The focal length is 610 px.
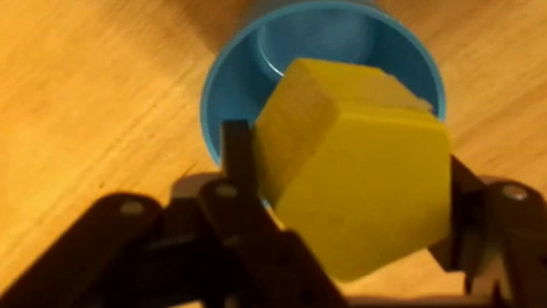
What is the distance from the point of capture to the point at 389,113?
0.425 feet

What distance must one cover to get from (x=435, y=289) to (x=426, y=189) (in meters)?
0.231

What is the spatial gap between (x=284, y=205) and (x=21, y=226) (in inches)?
9.77

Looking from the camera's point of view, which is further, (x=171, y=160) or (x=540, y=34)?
(x=171, y=160)

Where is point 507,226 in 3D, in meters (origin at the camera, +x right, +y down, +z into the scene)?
(0.043, 0.013, 0.119)

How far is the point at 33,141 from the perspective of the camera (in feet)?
1.004

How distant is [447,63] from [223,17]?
0.339 feet

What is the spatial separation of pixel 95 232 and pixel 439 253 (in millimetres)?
79

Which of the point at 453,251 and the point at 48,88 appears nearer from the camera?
the point at 453,251

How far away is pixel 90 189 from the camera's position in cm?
32.0

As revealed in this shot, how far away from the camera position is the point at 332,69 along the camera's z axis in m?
0.154

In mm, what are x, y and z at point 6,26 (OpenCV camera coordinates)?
(-125, -60, 276)

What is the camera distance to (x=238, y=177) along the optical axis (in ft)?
0.436

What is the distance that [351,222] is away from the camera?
135 mm

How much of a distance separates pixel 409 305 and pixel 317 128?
0.138ft

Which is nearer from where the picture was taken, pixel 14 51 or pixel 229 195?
pixel 229 195

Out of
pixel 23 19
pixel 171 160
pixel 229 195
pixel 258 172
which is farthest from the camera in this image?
pixel 171 160

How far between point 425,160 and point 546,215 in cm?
2.5

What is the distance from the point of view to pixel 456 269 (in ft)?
0.452

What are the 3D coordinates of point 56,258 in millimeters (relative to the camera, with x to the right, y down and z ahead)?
(-36, 17, 101)

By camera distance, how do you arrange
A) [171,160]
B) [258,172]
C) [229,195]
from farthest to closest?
[171,160], [258,172], [229,195]

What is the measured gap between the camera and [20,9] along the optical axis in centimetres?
27.2

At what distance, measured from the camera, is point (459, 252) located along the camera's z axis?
13.7 cm
